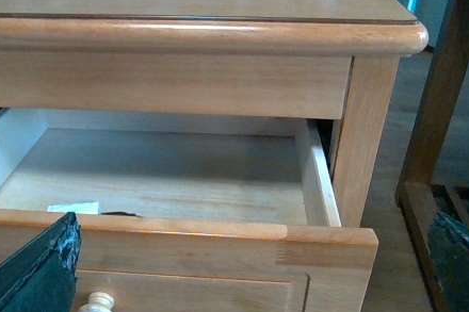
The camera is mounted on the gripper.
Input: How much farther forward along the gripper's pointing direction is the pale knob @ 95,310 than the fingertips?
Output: 112 mm
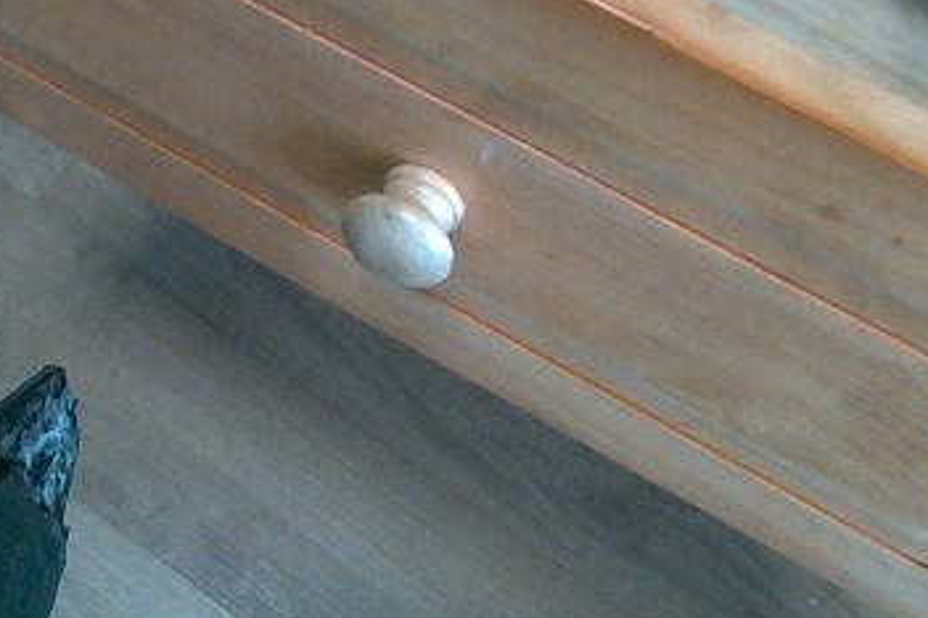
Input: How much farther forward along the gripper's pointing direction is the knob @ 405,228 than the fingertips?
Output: 102 mm
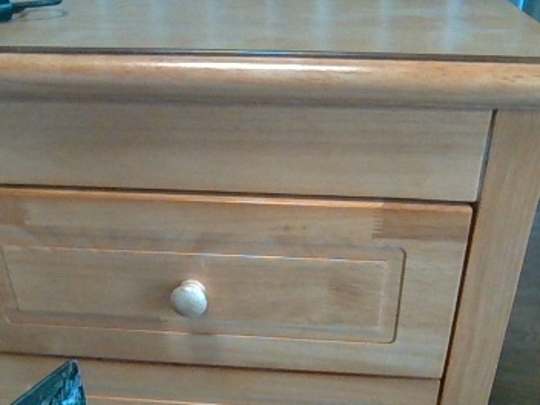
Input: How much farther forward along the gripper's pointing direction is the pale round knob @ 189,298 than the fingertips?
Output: 269 mm
